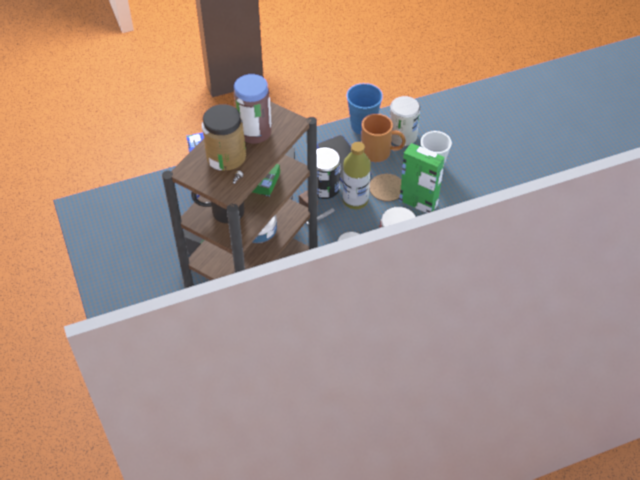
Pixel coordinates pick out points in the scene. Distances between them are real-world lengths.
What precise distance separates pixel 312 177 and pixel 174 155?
5.128 feet

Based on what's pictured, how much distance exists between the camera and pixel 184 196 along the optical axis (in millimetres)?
2297

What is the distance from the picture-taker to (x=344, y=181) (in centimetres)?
221.8

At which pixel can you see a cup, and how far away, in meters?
[363,104], 2.430 meters

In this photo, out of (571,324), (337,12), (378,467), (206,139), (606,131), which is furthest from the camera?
(337,12)

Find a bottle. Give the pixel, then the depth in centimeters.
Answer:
[356,177], 217.9 centimeters

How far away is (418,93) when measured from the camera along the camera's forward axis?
143.03 inches

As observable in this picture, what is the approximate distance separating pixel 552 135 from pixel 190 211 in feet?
3.385

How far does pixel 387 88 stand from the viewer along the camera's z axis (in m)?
3.651

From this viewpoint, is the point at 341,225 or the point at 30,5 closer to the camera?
the point at 341,225

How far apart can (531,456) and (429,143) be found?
2.909 feet

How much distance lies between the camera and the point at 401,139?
2376mm

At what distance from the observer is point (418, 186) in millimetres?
2210

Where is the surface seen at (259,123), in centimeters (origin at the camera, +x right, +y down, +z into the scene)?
(-11.4, -21.9, 176.7)

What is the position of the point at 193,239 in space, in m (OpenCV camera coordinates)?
(-0.287, -0.001, 2.131)

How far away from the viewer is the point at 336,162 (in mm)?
2216

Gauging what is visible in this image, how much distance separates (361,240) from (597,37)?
2.722 m

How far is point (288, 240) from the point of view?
2.025 metres

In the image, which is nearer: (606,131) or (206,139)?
(206,139)
